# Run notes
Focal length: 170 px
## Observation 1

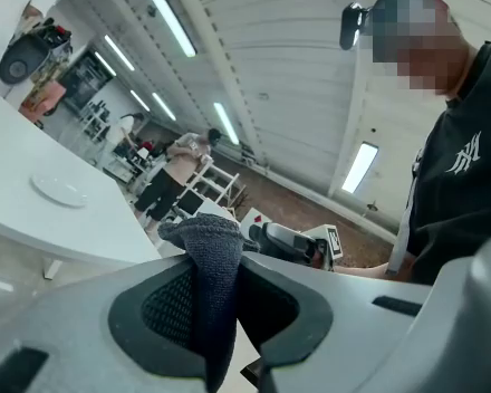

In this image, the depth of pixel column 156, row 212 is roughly 2.14 meters.
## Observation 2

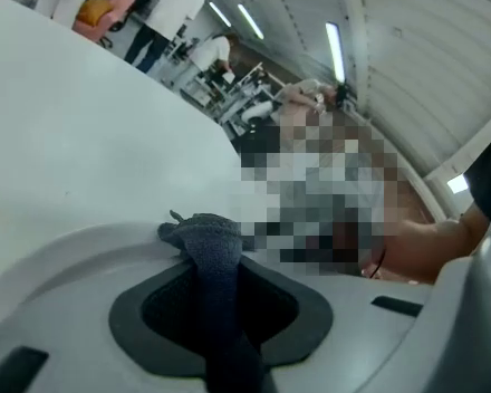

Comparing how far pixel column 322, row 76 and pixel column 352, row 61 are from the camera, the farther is pixel column 322, row 76.
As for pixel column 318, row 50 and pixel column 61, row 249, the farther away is pixel column 318, row 50.
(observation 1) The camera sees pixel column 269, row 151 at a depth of 4.50 meters.
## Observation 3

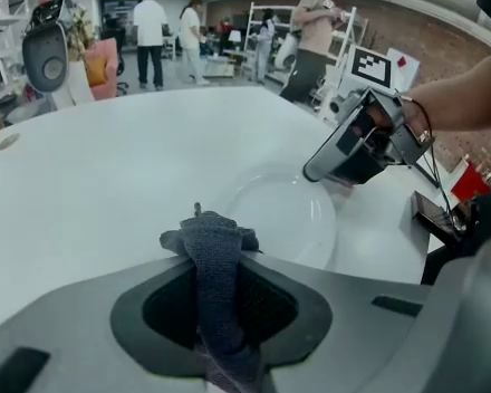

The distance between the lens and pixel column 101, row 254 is 0.13 meters.
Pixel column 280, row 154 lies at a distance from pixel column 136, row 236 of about 0.26 meters.
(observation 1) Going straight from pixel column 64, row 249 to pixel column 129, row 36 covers 5.65 meters.
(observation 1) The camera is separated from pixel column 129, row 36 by 2.60 meters.
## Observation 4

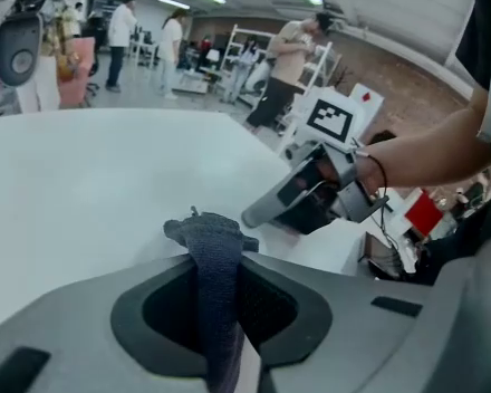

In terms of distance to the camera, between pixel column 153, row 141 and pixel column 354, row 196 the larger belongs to pixel column 153, row 141.
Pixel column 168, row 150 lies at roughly 0.29 meters from the camera.
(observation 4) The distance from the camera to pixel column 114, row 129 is 0.26 meters.
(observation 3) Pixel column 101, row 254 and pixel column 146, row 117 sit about 0.27 meters from each other.
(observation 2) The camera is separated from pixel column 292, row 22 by 2.78 meters.
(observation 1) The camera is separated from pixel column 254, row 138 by 4.18 meters.
